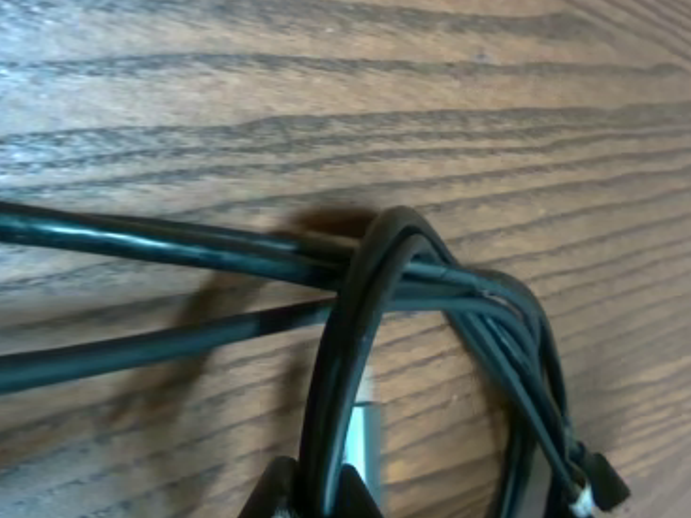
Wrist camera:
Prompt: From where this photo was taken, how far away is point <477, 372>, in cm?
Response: ~17.1 centimeters

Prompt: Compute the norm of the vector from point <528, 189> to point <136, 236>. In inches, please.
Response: ~4.5 inches

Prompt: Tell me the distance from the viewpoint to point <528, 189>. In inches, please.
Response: ~6.8 inches

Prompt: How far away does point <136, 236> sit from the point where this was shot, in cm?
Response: ~9.4 centimeters

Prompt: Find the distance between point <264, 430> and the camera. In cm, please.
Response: ~12.1 centimeters

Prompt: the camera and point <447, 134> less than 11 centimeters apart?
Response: nope

